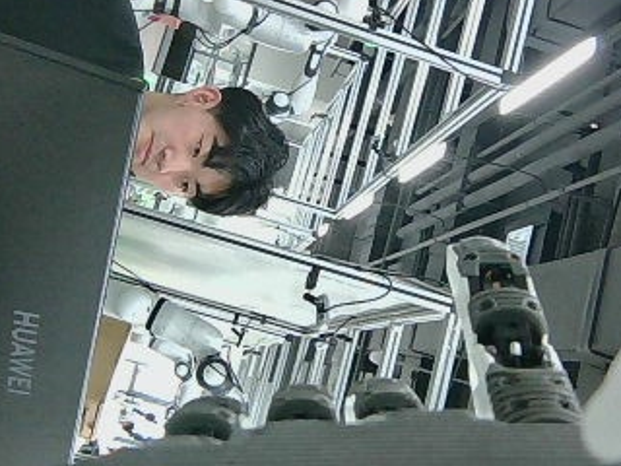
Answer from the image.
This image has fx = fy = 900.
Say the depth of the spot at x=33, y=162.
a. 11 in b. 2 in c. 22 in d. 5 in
c.
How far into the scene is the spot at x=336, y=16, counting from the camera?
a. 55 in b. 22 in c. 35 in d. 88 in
d.
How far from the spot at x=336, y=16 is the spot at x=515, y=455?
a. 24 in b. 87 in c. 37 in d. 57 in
b.
